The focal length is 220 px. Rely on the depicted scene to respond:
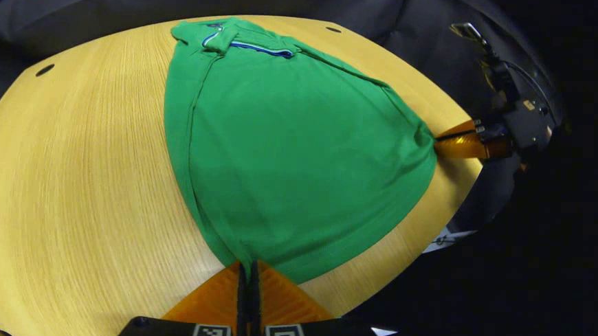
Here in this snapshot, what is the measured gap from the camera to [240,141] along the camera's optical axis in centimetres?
17.8

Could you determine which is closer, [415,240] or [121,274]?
[121,274]

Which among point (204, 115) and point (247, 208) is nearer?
point (247, 208)

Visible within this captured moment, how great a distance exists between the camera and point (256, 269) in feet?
0.380

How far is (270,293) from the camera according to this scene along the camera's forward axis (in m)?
0.094

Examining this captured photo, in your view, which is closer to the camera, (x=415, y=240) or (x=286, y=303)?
(x=286, y=303)

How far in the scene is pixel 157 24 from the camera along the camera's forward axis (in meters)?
0.346

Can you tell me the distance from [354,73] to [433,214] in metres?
0.253

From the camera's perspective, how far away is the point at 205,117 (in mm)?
184

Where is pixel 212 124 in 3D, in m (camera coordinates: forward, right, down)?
(0.181, -0.076, -0.046)

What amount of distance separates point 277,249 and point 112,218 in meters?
0.120

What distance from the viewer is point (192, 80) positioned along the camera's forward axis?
0.213 meters

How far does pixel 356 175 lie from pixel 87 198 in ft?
0.739

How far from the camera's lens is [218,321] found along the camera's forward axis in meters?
0.067

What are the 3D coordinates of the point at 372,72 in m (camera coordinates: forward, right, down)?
(0.362, 0.146, -0.200)

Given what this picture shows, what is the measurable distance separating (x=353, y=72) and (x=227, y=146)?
0.256 m

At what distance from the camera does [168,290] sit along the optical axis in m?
0.097
